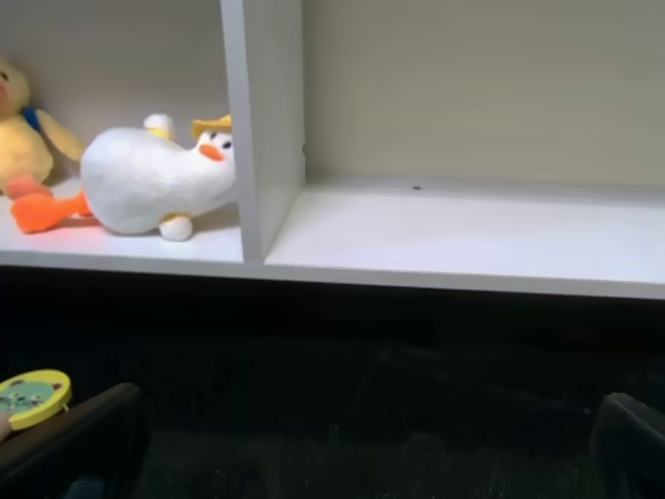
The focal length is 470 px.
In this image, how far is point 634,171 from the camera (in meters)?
0.43

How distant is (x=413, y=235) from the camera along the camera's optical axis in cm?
36.3

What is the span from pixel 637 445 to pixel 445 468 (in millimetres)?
218

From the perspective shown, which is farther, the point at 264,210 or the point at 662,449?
the point at 264,210

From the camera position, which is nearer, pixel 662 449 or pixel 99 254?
pixel 662 449

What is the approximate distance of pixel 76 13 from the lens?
42.4 cm

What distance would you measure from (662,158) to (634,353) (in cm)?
20.4

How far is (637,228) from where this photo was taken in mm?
364

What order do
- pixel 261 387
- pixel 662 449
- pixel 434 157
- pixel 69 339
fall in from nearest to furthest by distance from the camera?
pixel 662 449 < pixel 261 387 < pixel 69 339 < pixel 434 157

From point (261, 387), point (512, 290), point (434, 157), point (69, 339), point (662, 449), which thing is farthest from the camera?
point (434, 157)

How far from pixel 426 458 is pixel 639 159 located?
1.166 ft

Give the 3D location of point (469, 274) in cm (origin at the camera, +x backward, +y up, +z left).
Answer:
(-29.8, -1.6, -8.9)

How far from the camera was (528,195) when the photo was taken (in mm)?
429

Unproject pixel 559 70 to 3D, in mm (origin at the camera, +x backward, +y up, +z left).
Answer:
(-410, 163, -207)

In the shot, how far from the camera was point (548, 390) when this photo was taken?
0.32m

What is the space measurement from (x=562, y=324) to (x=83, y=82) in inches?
18.85

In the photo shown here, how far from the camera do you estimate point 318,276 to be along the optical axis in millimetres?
313

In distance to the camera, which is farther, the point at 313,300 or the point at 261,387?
the point at 313,300

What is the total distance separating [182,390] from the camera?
341 mm

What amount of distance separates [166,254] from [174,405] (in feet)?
0.34

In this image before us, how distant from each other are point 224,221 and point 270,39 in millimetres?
135

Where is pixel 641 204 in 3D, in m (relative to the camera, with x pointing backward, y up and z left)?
(-0.407, 0.042, -0.284)

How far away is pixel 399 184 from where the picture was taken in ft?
1.52
